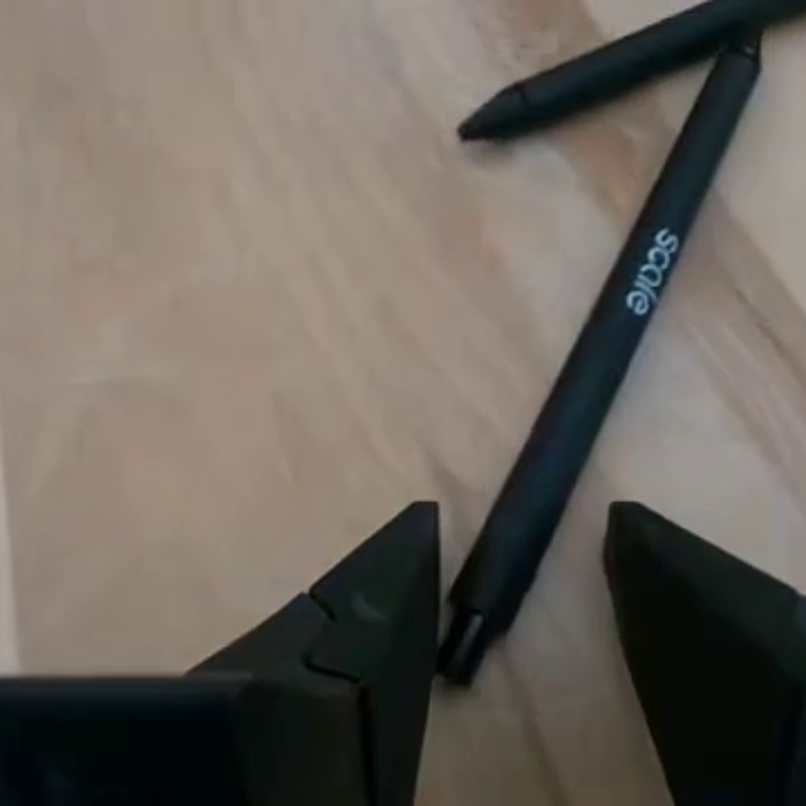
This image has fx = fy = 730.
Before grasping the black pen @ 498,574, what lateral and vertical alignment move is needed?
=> 0.4cm left; 0.5cm down
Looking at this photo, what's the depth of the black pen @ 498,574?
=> 10.6cm
